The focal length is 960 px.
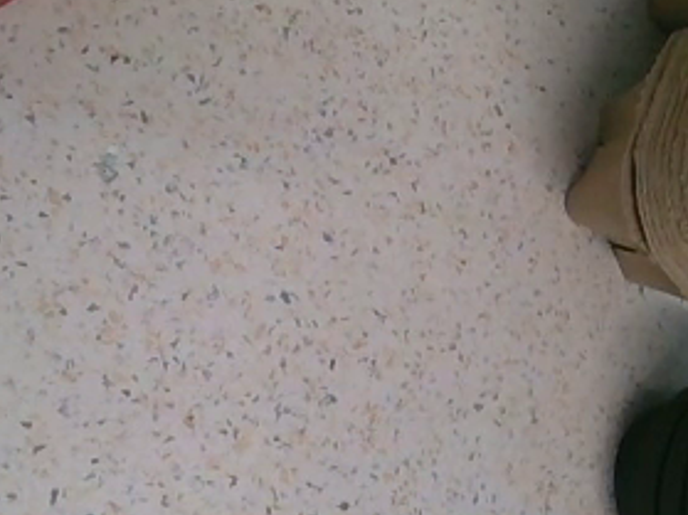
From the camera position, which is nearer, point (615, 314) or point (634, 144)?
point (634, 144)

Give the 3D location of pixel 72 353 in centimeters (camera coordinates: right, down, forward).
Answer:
(-7.7, 2.7, 26.4)

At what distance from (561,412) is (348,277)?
0.399 ft

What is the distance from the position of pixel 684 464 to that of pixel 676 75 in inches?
5.83

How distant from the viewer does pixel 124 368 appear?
0.274 m

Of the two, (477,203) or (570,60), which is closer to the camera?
(477,203)

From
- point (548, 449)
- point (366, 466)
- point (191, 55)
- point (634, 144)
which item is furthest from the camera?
point (548, 449)

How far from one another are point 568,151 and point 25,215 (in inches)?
9.14

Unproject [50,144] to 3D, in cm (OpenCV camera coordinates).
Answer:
(-8.2, -3.2, 26.4)

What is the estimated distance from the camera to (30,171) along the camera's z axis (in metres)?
0.260

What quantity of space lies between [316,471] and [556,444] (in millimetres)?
120

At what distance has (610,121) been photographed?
40.9cm

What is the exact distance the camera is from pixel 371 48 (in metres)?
0.340

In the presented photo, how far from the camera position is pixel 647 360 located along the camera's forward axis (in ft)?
1.414

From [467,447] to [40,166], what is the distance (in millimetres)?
189

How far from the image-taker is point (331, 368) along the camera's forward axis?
0.322 m

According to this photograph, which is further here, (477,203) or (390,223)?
(477,203)

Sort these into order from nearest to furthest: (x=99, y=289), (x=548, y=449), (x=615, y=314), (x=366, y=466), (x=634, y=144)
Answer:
(x=99, y=289)
(x=366, y=466)
(x=634, y=144)
(x=548, y=449)
(x=615, y=314)

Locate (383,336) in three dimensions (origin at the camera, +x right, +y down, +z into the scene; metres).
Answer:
(0.013, 0.028, 0.337)

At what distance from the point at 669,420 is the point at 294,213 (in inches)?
7.38

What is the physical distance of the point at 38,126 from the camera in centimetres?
26.2

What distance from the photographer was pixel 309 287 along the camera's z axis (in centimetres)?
31.8

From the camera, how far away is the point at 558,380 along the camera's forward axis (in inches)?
15.51
